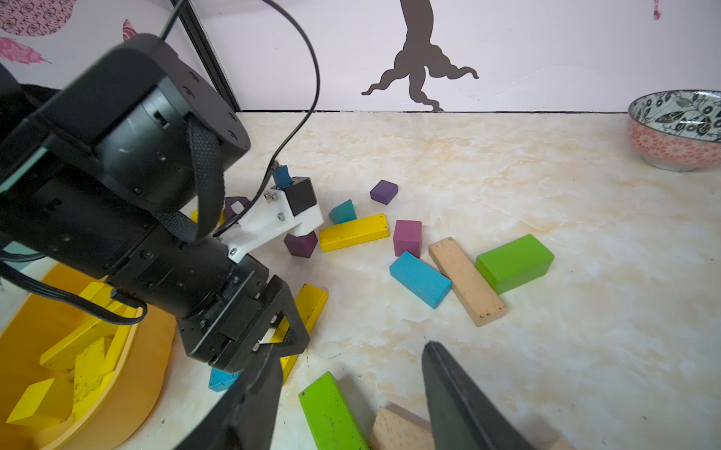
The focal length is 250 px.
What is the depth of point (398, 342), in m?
0.24
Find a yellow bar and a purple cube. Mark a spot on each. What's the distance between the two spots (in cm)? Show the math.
Yellow bar: at (356, 231), depth ≈ 32.6 cm
Purple cube: at (406, 235), depth ≈ 28.6 cm
Offset in the image plane ≈ 5.6 cm
Depth offset = 32.6 − 28.6 = 4.0 cm
Straight-line distance = √(offset in the image plane² + depth offset²) = √(5.6² + 4.0²) = 6.9 cm
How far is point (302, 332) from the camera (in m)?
0.23
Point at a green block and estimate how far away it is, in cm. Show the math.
Pixel: (519, 261)
Edges: (483, 277), (547, 249)
Size in the image = √((547 − 483)² + (277 − 249)²) = 70 px
Actual size ≈ 6.6 cm
Depth = focal length × actual size ÷ size in the image = 250 × 6.6 ÷ 70 = 23.6 cm
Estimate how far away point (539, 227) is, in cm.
29.4
